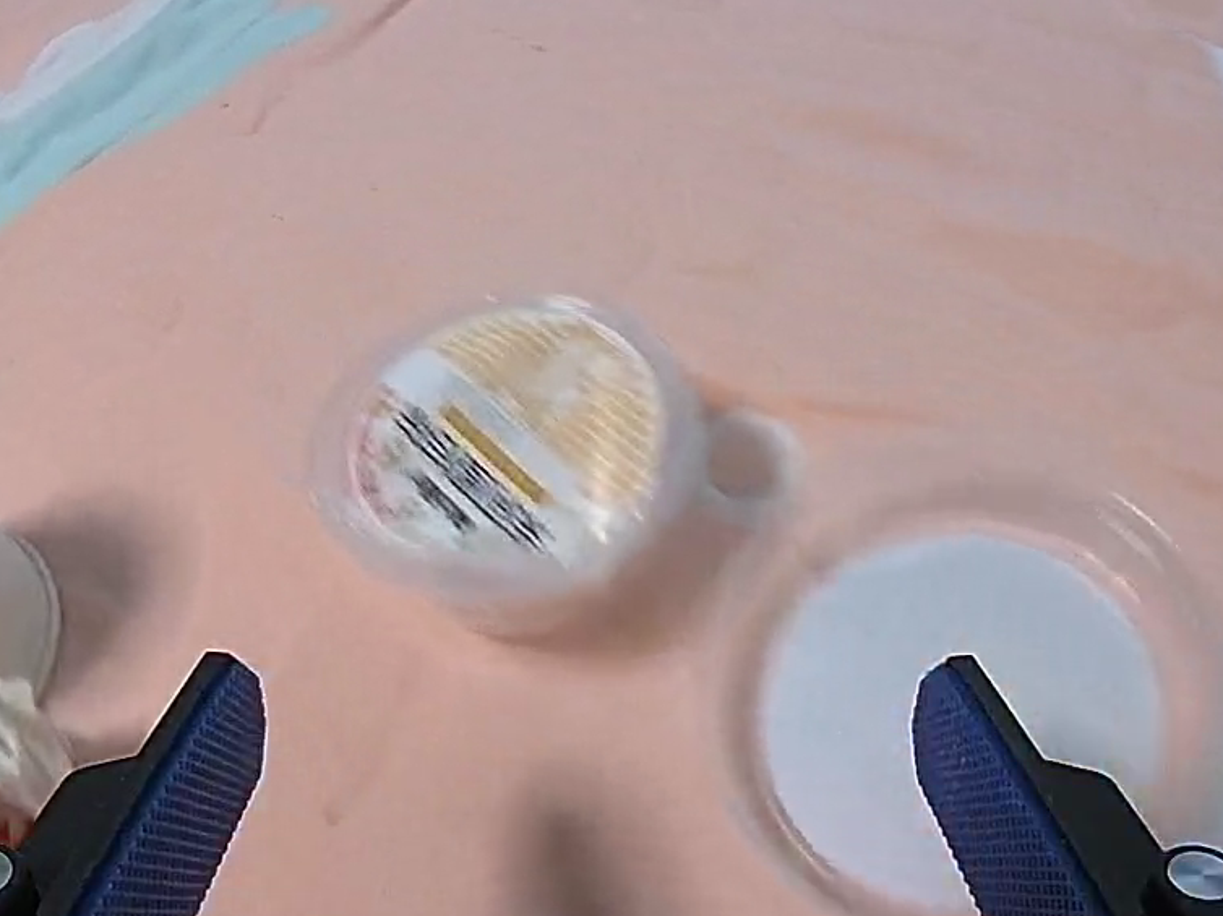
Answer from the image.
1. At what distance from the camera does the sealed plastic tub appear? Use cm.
17.6 cm.
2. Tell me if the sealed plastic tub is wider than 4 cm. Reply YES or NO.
YES.
